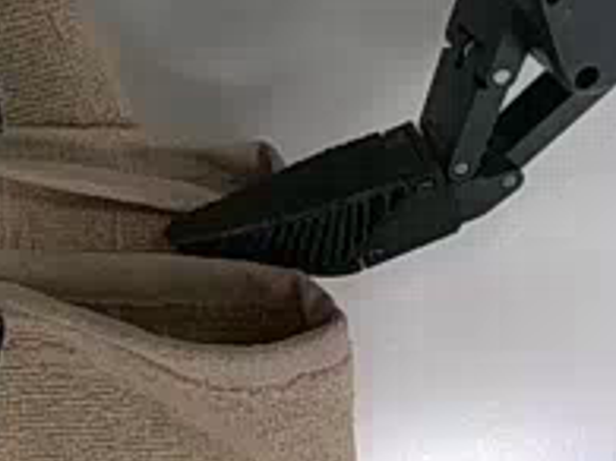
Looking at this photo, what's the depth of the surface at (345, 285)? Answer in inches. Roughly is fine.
Around 10 in.
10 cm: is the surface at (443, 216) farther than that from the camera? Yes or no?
Yes.
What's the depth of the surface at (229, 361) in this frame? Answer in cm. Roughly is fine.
Around 19 cm.
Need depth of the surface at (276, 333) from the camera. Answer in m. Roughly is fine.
Around 0.22 m.
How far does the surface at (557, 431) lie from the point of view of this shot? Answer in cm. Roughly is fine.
Around 32 cm.
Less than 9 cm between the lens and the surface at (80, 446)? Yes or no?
No.
